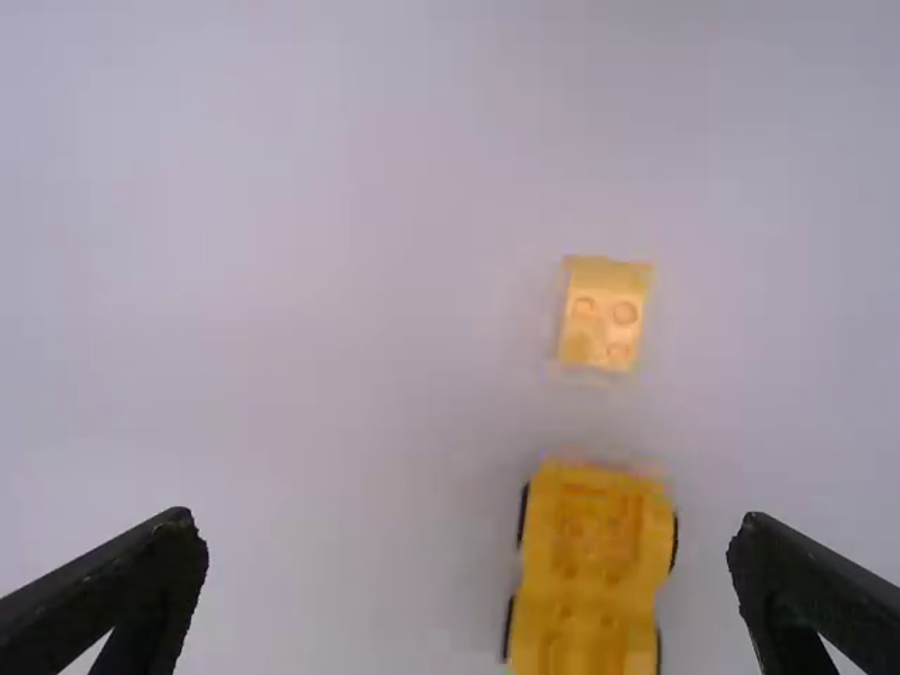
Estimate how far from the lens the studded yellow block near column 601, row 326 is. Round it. Around 22 centimeters.
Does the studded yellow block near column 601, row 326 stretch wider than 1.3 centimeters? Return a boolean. True
